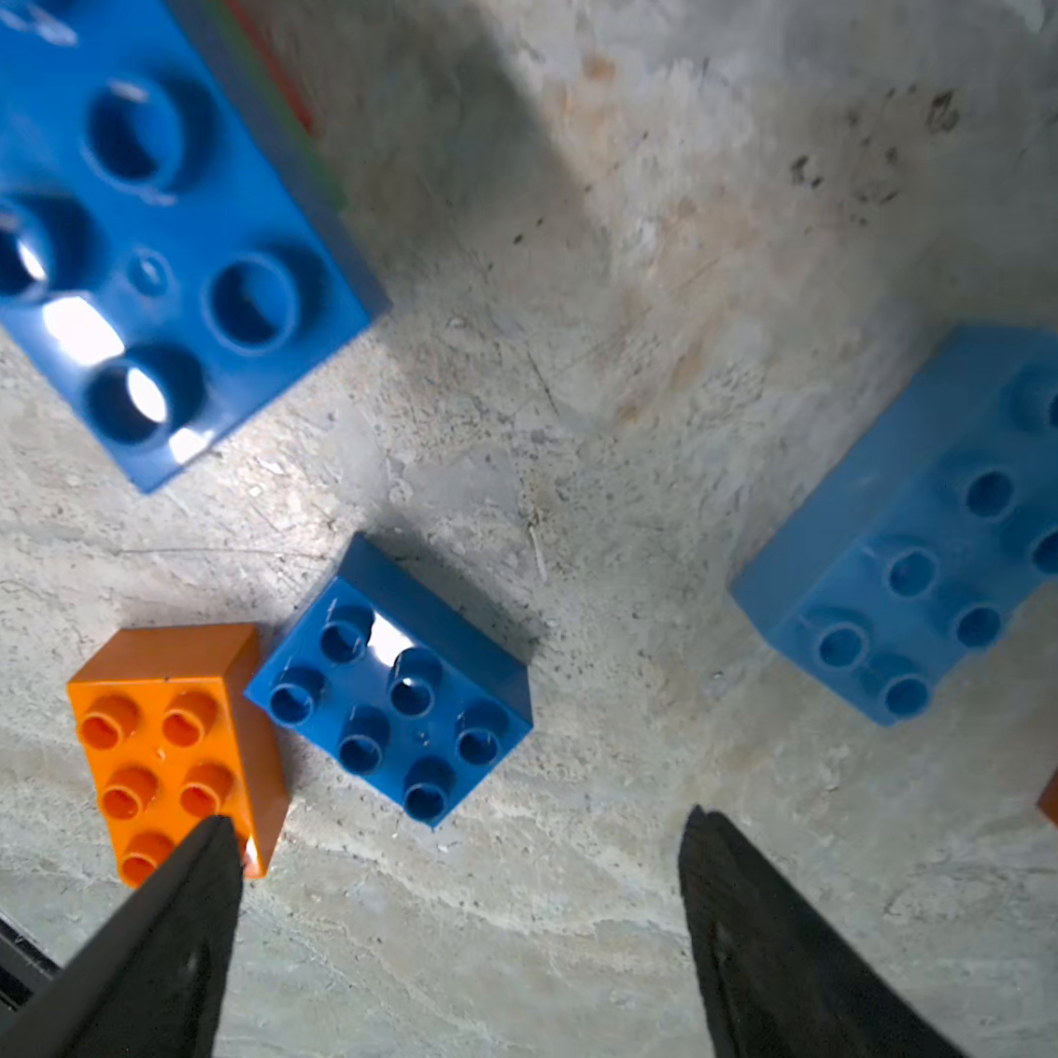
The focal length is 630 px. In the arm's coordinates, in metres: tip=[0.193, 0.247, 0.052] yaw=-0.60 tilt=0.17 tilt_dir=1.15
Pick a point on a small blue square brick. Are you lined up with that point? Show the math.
Small blue square brick: at (393, 703)
Going straight down, the gripper lands at: (450, 723)
Offset right in the picture ≈ -0.011 m
Offset up in the picture ≈ 0.006 m
Picture right, in the arm's axes = (cos(yaw), sin(yaw)) = (cos(-0.60), sin(-0.60)) = (0.825, -0.565)
Picture up, in the arm's axes = (-sin(yaw), cos(yaw)) = (0.565, 0.825)
Move = offset right × picture right + offset up × picture up = -0.011 × (0.825, -0.565) + 0.006 × (0.565, 0.825) = (-0.006, 0.011) m
Target = tip + move = (0.193, 0.247) + (-0.006, 0.011) = (0.187, 0.258) m
Distance to move = √((-0.006)² + 0.011²) = 0.013 m
Lined up (within 0.02 m)? 0.013 < 0.02, so yes
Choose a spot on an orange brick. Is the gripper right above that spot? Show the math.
Orange brick: at (180, 744)
Going straight down, the gripper lands at: (450, 723)
Offset right in the picture ≈ -0.052 m
Offset up in the picture ≈ -0.003 m
Picture right, in the arm's axes = (cos(yaw), sin(yaw)) = (cos(-0.60), sin(-0.60)) = (0.825, -0.565)
Picture up, in the arm's axes = (-sin(yaw), cos(yaw)) = (0.565, 0.825)
Move = offset right × picture right + offset up × picture up = -0.052 × (0.825, -0.565) + (-0.003) × (0.565, 0.825) = (-0.045, 0.027) m
Target = tip + move = (0.193, 0.247) + (-0.045, 0.027) = (0.148, 0.274) m
Distance to move = √((-0.045)² + 0.027²) = 0.052 m
Lined up (within 0.02 m)? 0.052 ≥ 0.02, so no
